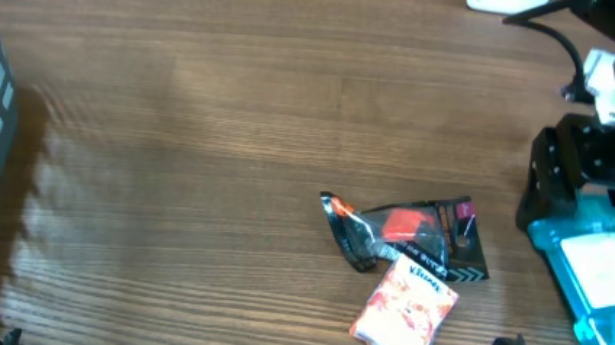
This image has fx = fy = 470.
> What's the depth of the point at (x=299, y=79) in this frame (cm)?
The point at (x=299, y=79) sits about 47 centimetres away.
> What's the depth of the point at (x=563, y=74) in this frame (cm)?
The point at (x=563, y=74) sits about 54 centimetres away.
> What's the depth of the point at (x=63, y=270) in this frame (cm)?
The point at (x=63, y=270) sits about 35 centimetres away.
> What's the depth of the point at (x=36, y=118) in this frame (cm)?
The point at (x=36, y=118) sits about 40 centimetres away.
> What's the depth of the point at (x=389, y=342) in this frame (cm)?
The point at (x=389, y=342) sits about 34 centimetres away.
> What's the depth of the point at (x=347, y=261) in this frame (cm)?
The point at (x=347, y=261) sits about 40 centimetres away.
